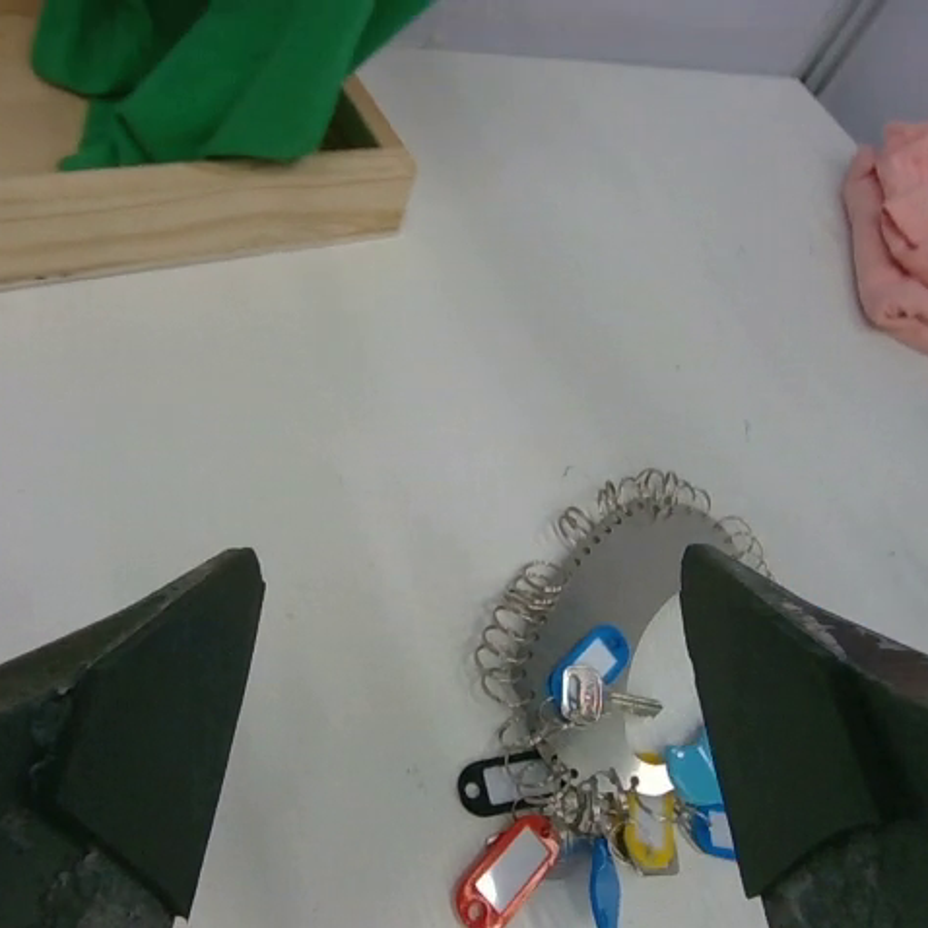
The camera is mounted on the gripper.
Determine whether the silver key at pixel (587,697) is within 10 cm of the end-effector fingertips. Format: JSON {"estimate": false}
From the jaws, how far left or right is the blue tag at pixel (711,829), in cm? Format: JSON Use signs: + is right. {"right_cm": 10.1}
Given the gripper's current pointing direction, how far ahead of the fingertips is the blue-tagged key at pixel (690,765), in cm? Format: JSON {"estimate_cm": 2.8}
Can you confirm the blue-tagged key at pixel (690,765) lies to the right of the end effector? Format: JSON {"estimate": true}
